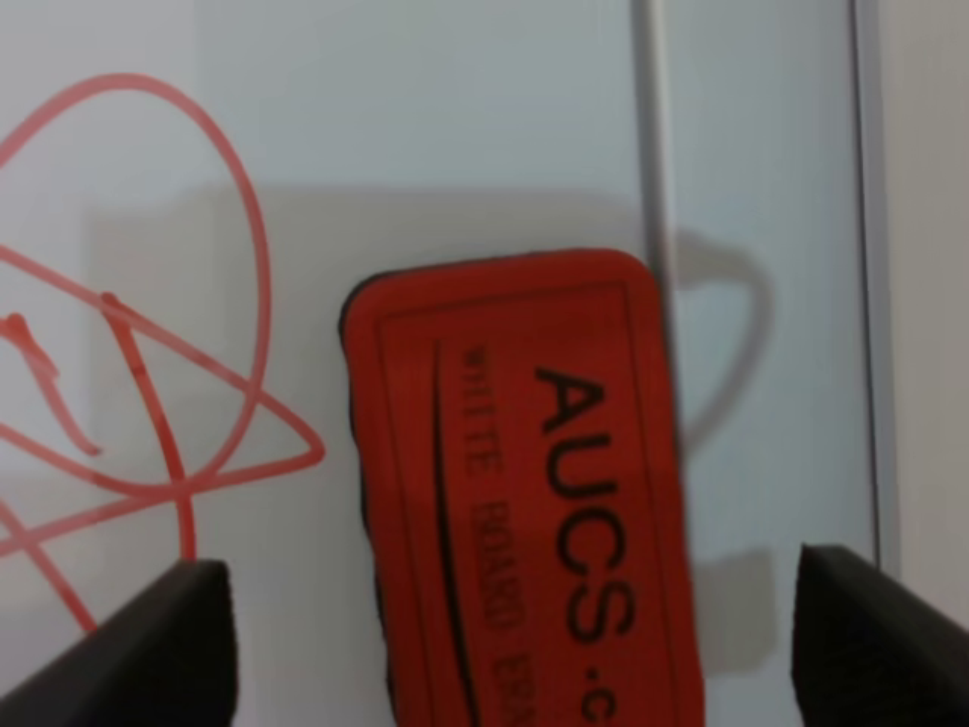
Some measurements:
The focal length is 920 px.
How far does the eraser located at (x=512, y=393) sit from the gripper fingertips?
5.1 centimetres
